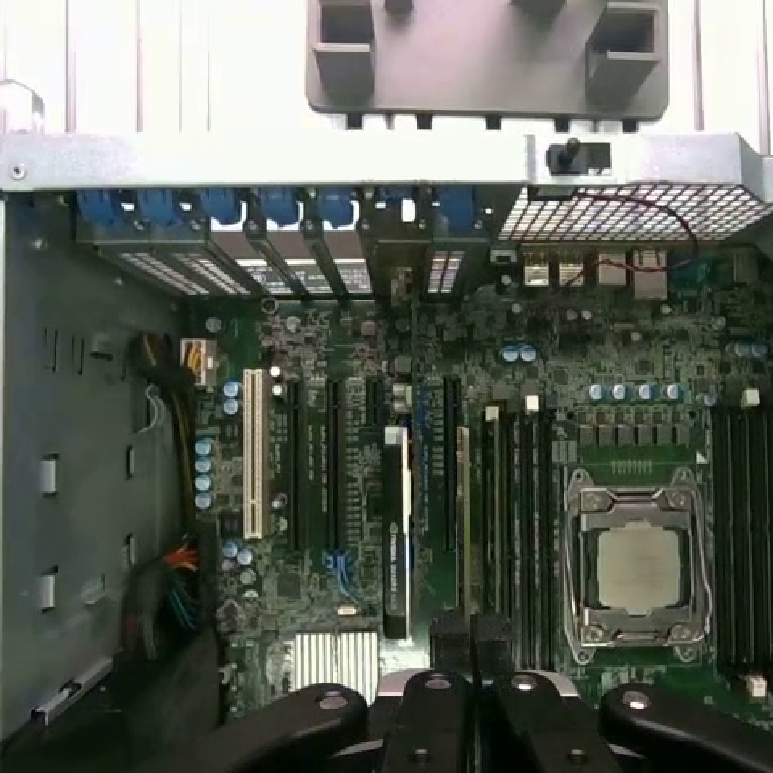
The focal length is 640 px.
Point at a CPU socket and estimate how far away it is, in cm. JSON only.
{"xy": [635, 566], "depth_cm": 33.1}
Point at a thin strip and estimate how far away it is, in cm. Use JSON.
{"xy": [464, 514], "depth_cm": 33.5}
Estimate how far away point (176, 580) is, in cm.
29.3
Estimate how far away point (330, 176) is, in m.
0.19
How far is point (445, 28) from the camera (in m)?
0.36
